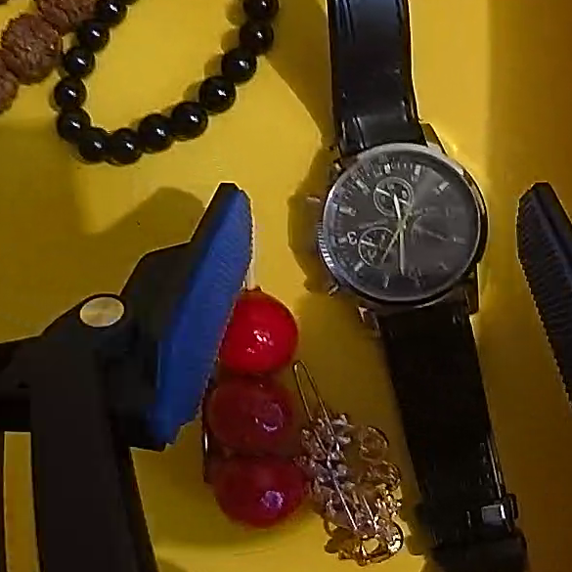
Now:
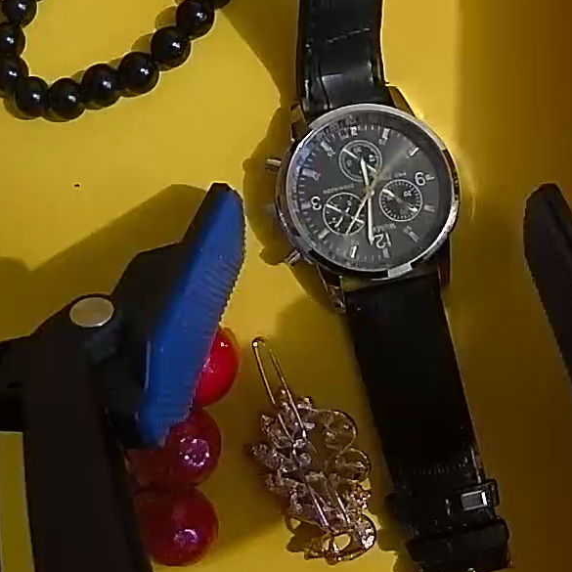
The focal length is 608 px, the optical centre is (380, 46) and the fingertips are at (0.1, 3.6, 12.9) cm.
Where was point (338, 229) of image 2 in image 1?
[373, 261]
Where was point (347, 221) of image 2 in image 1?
[381, 254]
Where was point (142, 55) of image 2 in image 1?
[191, 103]
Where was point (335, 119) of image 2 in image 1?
[370, 159]
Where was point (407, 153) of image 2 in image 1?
[437, 187]
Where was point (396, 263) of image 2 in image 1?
[427, 291]
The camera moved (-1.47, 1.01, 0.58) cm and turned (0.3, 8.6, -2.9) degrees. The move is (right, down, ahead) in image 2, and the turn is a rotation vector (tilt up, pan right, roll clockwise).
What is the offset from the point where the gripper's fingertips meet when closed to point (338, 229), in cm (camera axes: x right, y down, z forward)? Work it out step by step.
Match in image 1: (373, 261)
Lens distortion: small
With the camera's turn undone = (373, 261) rotated by (-0.3, -8.6, 2.9) degrees = (270, 265)
Shift in x = 270 - 338 = -68 px
Pixels from centre = 270 - 380 = -110 px
Depth = (focal length × move right - pixels from centre × move ahead) / shift = (608 × (-1.47) - (-110) × 0.58) / (-68) = (-893.76 - (-63.8)) / (-68) = -829.96 / (-68) = 12.2 cm
Right of the camera = (x - centre x) × depth / focal length = (338 - 380) × 12.2 / 608 = -0.8 cm
Down from the camera = (y - centre y) × depth / focal length = (229 - 46) × 12.2 / 608 = 3.7 cm
Offset = (right, down, depth) - fingertips = (-0.8, 3.7, 12.2) - (0.1, 3.6, 12.9) = (-0.9, 0.1, -0.7) cm
Between the fingers? yes
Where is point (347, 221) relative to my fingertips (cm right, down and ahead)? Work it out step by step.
Match in image 1: (381, 254)
Lens distortion: small
With the camera's turn undone = (381, 254) rotated by (-0.3, -8.6, 2.9) degrees = (278, 258)
Shift in x = 278 - 347 = -69 px
Pixels from centre = 278 - 380 = -102 px
Depth = (focal length × move right - pixels from centre × move ahead) / shift = (608 × (-1.47) - (-102) × 0.58) / (-69) = (-893.76 - (-59.16)) / (-69) = -834.6 / (-69) = 12.1 cm
Right of the camera = (x - centre x) × depth / focal length = (347 - 380) × 12.1 / 608 = -0.7 cm
Down from the camera = (y - centre y) × depth / focal length = (221 - 46) × 12.1 / 608 = 3.5 cm
Offset = (right, down, depth) - fingertips = (-0.7, 3.5, 12.1) - (0.1, 3.6, 12.9) = (-0.8, -0.1, -0.8) cm
Between the fingers? yes
